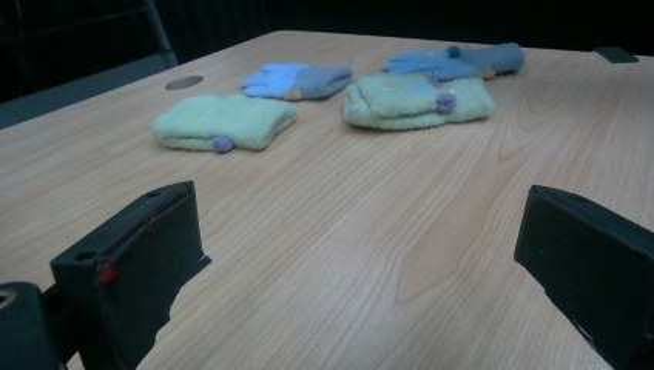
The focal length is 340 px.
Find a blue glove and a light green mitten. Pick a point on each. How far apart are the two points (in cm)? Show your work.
Blue glove: pixel (289, 80), depth ≈ 35.9 cm
Light green mitten: pixel (212, 122), depth ≈ 27.7 cm
Gap in the image plane ≈ 8.1 cm
Depth gap = 35.9 - 27.7 = 8.2 cm
Total distance = √(gap in the image plane² + depth gap²) = √(8.1² + 8.2²) = 11.5 cm
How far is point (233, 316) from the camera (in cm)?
14.8
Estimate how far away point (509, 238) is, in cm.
16.5
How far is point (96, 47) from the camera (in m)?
1.414
